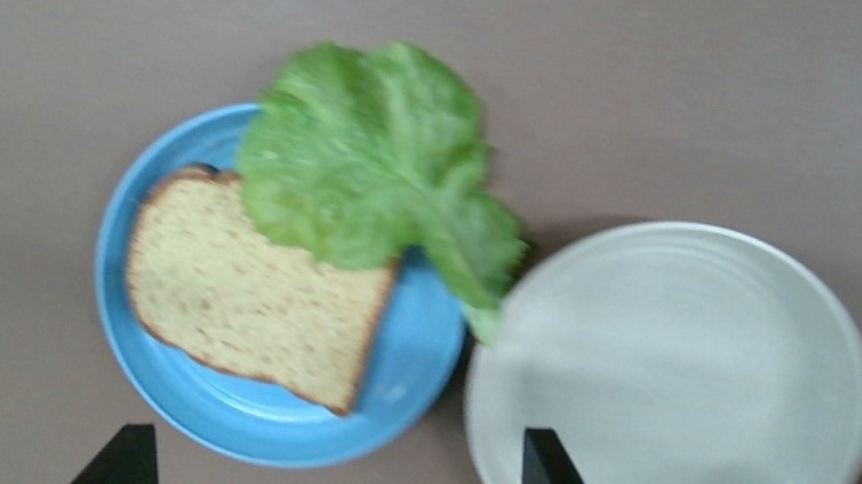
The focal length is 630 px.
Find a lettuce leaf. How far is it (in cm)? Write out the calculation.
Location: (362, 157)
Endpoints: (359, 267), (427, 53)
Apparent size = sqrt((427 - 359)^2 + (267 - 53)^2) = 225 px
Real size ≈ 10.8 cm
Distance from the camera = focal length * real size / apparent size = 630 * 10.8 / 225 = 30.2 cm
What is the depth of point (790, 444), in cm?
33.2
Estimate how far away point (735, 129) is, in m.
0.318
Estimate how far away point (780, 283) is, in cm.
31.2
